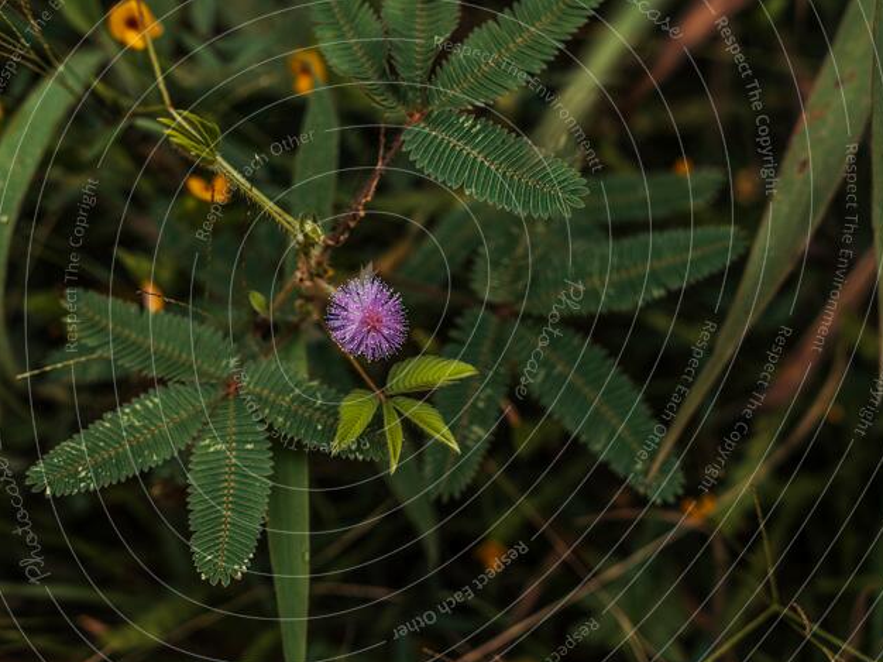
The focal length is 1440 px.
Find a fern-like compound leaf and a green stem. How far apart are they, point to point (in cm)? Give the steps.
Fern-like compound leaf: at (469, 404), depth ~ 37.6 cm
Green stem: at (258, 196), depth ~ 33.3 cm
Difference in the image plane ~ 7.2 cm
Depth difference = 37.6 - 33.3 = 4.3 cm
Distance = sqrt(difference in the image plane**2 + depth difference**2) = sqrt(7.2**2 + 4.3**2) = 8.4 cm
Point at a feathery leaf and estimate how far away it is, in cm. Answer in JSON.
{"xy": [227, 491], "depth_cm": 34.3}
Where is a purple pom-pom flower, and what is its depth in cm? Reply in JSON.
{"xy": [367, 318], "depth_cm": 33.5}
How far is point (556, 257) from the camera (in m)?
0.390
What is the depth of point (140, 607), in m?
0.449
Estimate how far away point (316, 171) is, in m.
0.392
